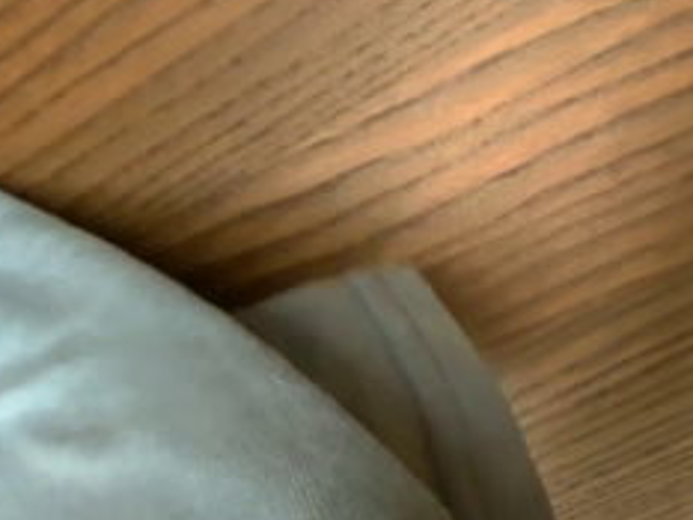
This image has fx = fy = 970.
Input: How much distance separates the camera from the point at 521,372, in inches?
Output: About 9.9 in
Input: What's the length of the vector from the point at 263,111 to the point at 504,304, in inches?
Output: About 3.2 in
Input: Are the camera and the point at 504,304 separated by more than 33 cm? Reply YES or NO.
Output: NO
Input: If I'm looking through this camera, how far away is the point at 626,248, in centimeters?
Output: About 24.1 cm
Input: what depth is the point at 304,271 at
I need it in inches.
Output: About 10.3 in
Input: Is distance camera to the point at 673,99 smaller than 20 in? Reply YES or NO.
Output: YES
